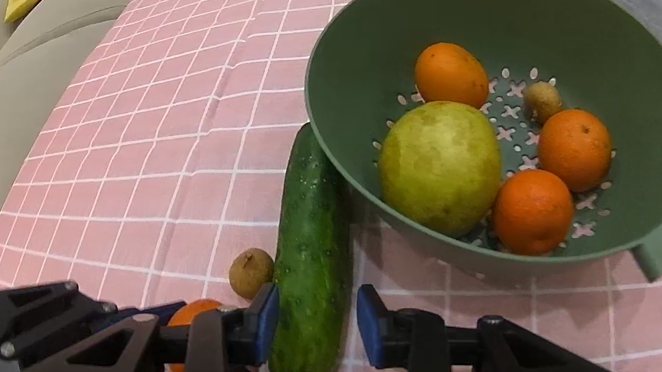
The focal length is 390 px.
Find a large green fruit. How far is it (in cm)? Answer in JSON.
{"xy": [440, 160], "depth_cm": 16.2}
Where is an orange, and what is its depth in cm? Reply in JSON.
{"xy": [534, 205], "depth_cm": 15.8}
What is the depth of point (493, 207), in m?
0.176
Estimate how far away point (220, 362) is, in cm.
7.1
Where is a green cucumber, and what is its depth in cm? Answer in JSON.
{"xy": [314, 265], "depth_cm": 18.2}
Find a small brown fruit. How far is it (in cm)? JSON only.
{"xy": [251, 269], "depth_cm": 20.2}
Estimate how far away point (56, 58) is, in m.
0.525
